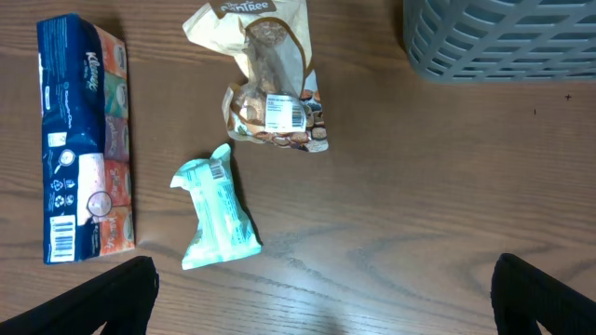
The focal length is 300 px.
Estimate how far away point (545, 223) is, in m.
0.32
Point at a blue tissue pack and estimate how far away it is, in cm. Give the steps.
Position in the image: (80, 140)
Edge pixels: (82, 19), (89, 258)
Size in the image = √((89 - 82)² + (258 - 19)²) = 239 px
Actual size ≈ 25.9 cm
Distance from the camera = focal length · actual size / size in the image = 300 · 25.9 / 239 = 32.5 cm
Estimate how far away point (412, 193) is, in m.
0.34
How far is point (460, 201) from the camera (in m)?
0.33
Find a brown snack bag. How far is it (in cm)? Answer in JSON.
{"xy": [270, 93], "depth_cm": 32.6}
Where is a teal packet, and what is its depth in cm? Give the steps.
Position in the image: (216, 209)
Edge pixels: (193, 159), (224, 262)
Size in the image = √((224 - 193)² + (262 - 159)²) = 108 px
Actual size ≈ 12.0 cm
Distance from the camera = focal length · actual size / size in the image = 300 · 12.0 / 108 = 33.3 cm
